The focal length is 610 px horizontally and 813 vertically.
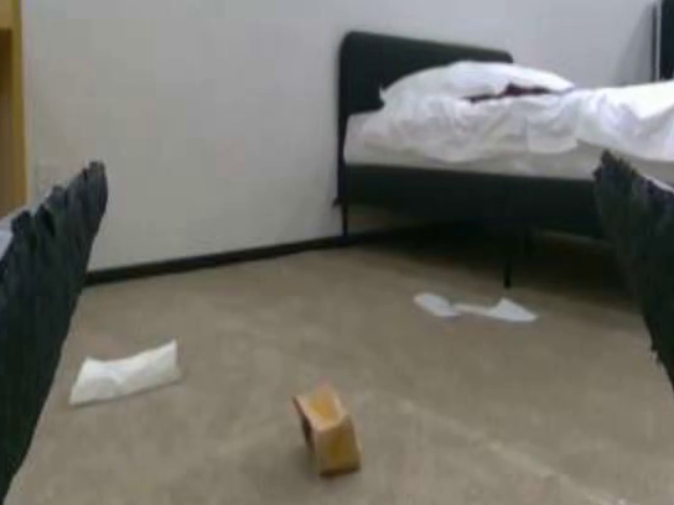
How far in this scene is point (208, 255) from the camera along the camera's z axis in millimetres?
2558

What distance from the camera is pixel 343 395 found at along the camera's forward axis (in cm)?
139.9

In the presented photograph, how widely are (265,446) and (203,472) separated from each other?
0.141m

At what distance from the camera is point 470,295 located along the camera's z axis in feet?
7.206

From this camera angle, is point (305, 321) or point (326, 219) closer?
point (305, 321)

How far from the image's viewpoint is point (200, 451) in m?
1.167

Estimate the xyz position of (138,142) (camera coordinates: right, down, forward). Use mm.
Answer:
(-796, -327, 2343)

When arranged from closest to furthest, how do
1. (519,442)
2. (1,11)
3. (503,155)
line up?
(519,442) → (1,11) → (503,155)

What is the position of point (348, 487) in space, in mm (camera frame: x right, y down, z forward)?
(16, 299, 1061)

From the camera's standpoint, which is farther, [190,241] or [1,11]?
[190,241]

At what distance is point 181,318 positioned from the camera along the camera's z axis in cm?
194.4

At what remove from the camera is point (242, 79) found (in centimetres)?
260.5

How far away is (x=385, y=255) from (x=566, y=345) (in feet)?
4.063

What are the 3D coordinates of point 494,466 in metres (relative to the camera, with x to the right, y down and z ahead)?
(0.280, 0.286, 1.126)

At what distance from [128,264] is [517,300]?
1.461 meters

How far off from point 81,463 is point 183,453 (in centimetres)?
18.5

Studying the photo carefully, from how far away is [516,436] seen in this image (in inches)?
48.58

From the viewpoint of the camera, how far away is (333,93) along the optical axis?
2.911 metres

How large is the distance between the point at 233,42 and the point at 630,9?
333.7cm

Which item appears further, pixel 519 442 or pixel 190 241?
pixel 190 241

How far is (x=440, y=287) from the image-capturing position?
227.3 cm

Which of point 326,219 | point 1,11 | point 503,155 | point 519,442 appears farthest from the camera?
point 326,219

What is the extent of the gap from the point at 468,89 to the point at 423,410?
1.703 metres
